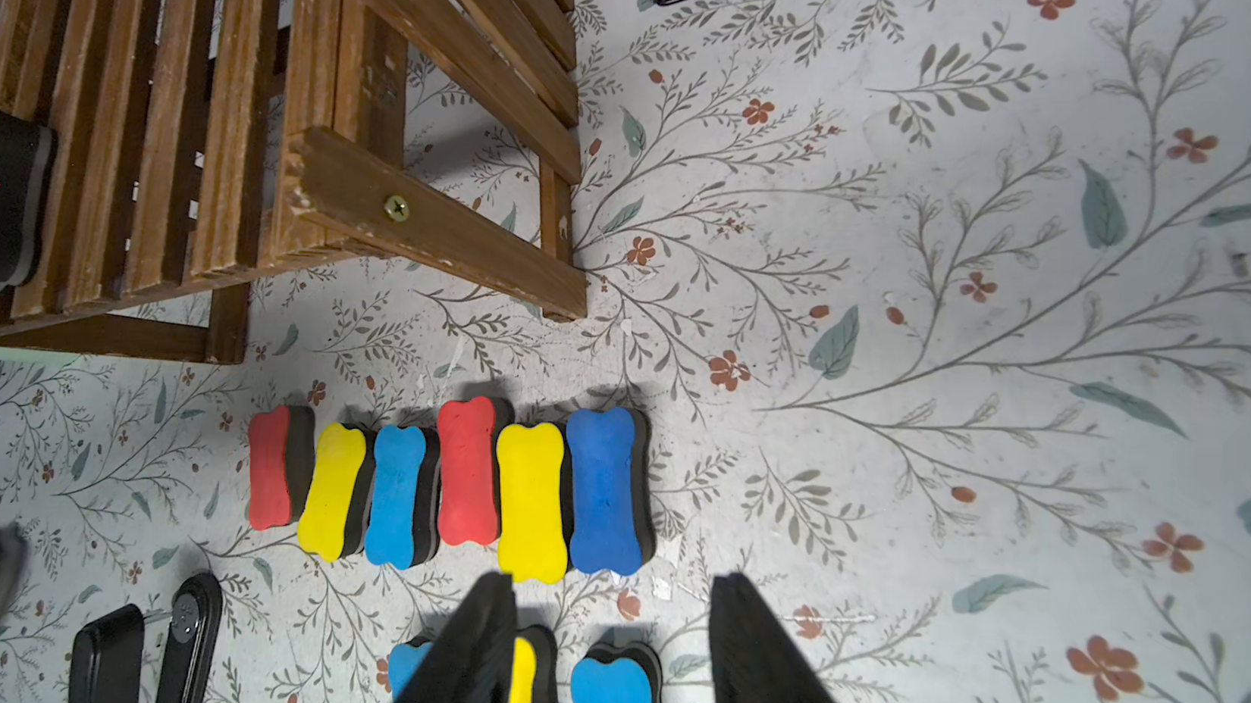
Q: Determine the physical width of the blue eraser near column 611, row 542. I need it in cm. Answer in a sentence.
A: In reality, the blue eraser near column 611, row 542 is 3.6cm wide.
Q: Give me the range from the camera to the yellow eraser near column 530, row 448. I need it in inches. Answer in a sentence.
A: Along the camera's viewing axis, the yellow eraser near column 530, row 448 is 10.3in out.
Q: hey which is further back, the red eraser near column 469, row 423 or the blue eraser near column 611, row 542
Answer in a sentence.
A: Measured from the camera, the farther of the red eraser near column 469, row 423 and the blue eraser near column 611, row 542 is the red eraser.
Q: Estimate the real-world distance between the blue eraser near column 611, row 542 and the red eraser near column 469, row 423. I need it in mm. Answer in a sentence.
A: The red eraser near column 469, row 423 lies at a distance from the blue eraser near column 611, row 542 of about 98mm.
